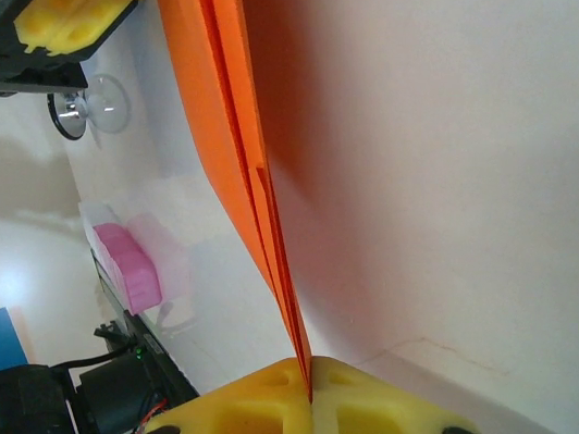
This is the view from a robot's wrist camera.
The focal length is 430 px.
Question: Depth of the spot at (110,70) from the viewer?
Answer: About 9.8 inches.

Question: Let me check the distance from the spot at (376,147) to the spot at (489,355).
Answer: My estimate is 1.8 inches.

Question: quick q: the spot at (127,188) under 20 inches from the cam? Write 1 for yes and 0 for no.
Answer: 1

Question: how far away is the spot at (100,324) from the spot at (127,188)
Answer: That's roughly 17.8 inches.

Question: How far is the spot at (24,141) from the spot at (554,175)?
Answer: I'd say 25.5 inches.

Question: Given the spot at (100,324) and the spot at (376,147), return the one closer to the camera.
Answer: Going with the spot at (376,147).

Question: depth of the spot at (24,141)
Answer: About 22.5 inches from the camera.

